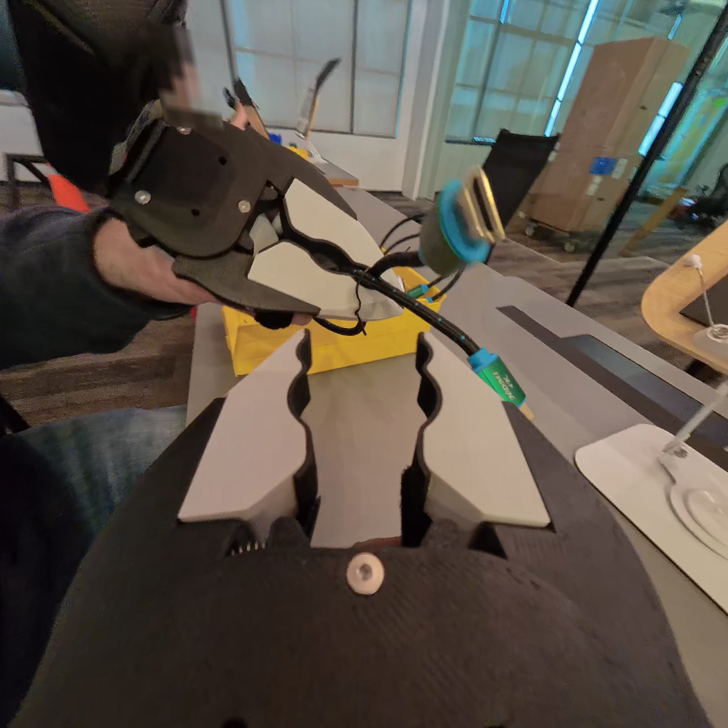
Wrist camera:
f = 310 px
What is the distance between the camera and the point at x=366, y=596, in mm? 47
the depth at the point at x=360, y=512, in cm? 28.6
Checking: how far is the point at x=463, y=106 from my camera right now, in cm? 458.1
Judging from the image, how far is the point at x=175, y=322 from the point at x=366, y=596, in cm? 201.3
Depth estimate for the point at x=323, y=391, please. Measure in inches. 16.1
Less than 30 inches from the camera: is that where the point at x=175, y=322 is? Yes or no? No
